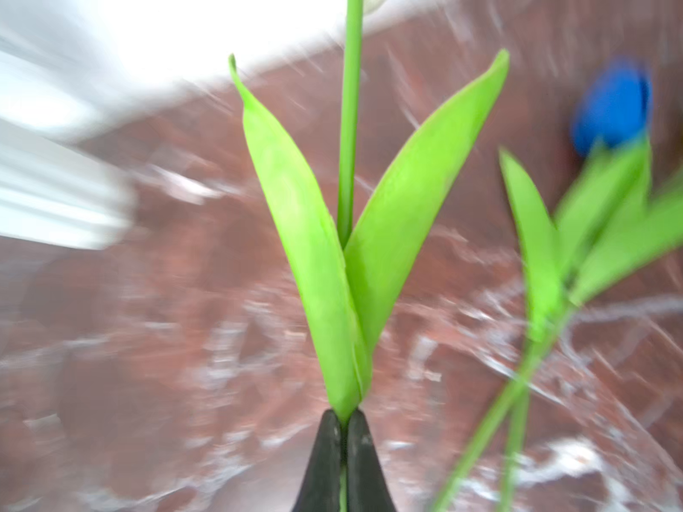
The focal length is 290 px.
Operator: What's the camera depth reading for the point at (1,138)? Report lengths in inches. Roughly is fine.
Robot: Maybe 8 in.
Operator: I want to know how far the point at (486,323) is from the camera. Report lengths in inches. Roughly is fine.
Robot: It's roughly 8 in from the lens.
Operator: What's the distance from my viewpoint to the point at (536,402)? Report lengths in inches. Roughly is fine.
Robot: Estimated at 7 in.
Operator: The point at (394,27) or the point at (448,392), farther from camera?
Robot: Looks like the point at (394,27).
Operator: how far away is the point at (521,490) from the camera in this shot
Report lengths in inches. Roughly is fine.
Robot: The depth is 7 in.
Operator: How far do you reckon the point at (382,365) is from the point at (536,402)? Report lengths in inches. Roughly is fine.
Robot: My estimate is 4 in.
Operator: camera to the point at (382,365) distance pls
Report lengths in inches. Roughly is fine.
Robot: Close to 8 in.
